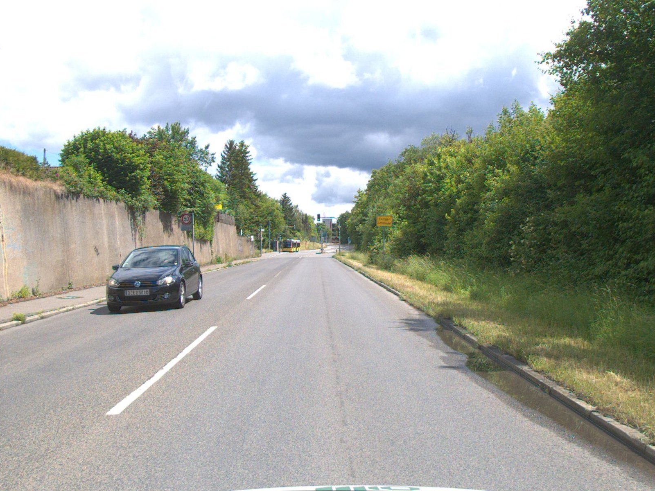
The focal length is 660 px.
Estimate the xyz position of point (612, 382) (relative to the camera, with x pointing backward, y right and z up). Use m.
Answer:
(-6.63, 2.86, -1.32)

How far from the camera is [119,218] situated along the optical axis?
28851mm

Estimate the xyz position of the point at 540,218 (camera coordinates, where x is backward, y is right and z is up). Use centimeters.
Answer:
(-2004, 649, 79)

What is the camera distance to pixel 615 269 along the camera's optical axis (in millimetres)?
14505

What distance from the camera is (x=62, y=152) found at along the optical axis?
3078 cm

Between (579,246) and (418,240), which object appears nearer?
(579,246)

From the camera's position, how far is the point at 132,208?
102 feet

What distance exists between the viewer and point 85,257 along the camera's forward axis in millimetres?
24269

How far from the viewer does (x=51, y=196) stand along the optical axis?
21567 mm

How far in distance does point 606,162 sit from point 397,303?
5941 millimetres

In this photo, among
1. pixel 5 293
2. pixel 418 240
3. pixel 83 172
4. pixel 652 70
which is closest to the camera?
pixel 652 70

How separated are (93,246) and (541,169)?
16.3m

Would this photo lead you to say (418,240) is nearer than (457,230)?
No

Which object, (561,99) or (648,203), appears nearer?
(648,203)

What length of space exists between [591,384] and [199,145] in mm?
42128

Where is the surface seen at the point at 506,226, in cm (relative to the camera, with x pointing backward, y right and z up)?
(-2295, 622, 64)

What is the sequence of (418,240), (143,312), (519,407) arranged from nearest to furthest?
1. (519,407)
2. (143,312)
3. (418,240)

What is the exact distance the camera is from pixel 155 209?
35.8 metres

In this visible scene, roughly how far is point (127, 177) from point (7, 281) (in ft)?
44.0

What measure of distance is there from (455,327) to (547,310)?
2159mm

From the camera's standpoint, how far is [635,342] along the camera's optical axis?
955 cm

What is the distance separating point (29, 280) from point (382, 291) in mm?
10580

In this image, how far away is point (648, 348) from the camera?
9232 mm
